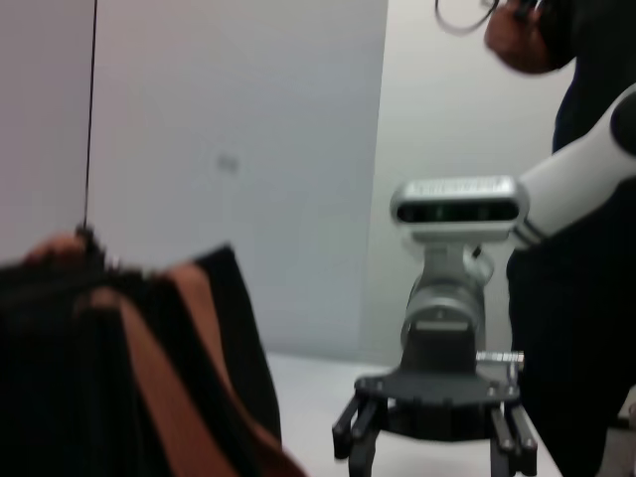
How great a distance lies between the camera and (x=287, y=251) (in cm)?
84.3

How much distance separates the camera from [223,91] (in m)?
0.840

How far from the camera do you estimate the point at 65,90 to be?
2.636 feet

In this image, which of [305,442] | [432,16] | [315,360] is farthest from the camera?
[432,16]

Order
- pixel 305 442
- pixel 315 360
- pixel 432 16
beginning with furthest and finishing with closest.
pixel 432 16 > pixel 315 360 > pixel 305 442

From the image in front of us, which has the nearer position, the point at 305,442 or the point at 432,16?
the point at 305,442

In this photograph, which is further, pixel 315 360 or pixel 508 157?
pixel 508 157

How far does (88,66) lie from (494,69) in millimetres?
1335

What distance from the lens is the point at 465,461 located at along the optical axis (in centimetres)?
53.2

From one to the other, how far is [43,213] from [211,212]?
0.700 feet

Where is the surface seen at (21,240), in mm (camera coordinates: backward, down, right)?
(-731, 0, -347)

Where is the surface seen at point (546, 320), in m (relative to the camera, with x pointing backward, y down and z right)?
(-0.903, 0.117, 0.347)

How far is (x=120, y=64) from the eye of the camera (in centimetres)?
85.5

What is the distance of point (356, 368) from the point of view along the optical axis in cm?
79.5

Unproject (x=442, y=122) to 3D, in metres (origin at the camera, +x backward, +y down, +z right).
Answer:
(-1.866, -0.365, 0.403)

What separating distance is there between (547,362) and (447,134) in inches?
42.76

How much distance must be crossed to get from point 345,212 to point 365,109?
141 mm

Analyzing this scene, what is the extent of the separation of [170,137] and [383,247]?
1.144 metres

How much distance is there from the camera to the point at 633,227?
2.616 feet

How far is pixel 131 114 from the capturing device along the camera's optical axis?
2.812ft

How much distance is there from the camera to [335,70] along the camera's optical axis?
822 millimetres

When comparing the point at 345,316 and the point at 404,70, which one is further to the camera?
the point at 404,70

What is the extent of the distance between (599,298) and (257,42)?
23.16 inches
